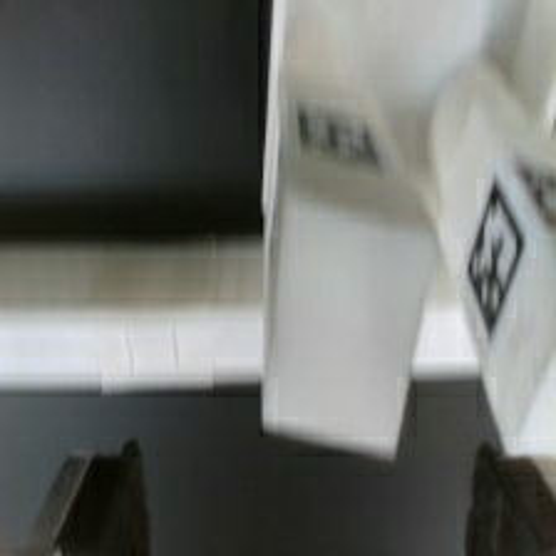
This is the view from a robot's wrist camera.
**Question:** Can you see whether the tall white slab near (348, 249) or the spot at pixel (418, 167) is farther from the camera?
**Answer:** spot at pixel (418, 167)

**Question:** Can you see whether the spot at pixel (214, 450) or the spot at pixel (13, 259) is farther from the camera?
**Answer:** spot at pixel (214, 450)

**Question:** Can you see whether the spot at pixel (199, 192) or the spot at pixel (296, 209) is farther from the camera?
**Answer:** spot at pixel (199, 192)

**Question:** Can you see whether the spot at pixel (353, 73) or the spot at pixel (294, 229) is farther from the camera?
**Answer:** spot at pixel (353, 73)

